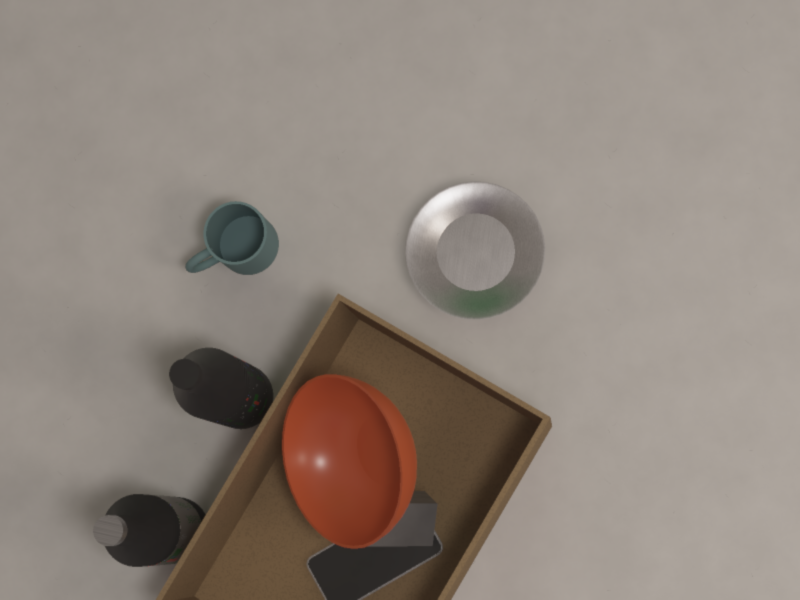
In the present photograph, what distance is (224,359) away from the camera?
1.813 meters

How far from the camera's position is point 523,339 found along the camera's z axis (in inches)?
78.26

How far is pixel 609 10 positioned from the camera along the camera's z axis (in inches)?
79.85

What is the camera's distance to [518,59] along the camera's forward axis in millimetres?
2031

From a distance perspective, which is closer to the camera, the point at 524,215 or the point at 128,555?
the point at 128,555

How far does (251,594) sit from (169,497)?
161 mm

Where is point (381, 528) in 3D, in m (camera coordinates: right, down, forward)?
(-0.019, 0.240, 1.826)

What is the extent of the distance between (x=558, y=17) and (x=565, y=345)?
1.267 ft

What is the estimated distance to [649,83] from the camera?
2.012 metres

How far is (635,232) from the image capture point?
78.40 inches

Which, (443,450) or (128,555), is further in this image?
(443,450)

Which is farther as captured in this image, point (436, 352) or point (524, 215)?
point (524, 215)

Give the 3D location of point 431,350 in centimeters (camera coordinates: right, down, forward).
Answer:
(3.3, 5.3, 182.5)

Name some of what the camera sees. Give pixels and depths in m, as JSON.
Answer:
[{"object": "plate", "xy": [475, 250], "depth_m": 2.003}, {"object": "bowl", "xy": [348, 459], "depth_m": 1.893}]

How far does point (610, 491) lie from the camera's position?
195.6cm

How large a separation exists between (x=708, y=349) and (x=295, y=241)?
492 mm

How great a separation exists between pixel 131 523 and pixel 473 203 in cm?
55.5

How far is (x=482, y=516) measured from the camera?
1.963 m
